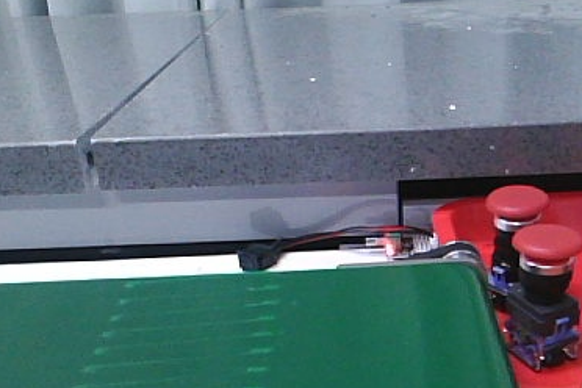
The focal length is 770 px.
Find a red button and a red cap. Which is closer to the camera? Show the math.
Red button: pixel (518, 201), depth: about 46.3 cm
Red cap: pixel (543, 243), depth: about 41.5 cm
Compare the depths: 41.5 < 46.3
Answer: red cap
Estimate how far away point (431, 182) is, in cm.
58.3
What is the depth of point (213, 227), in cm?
60.0
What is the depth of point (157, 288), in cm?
40.3
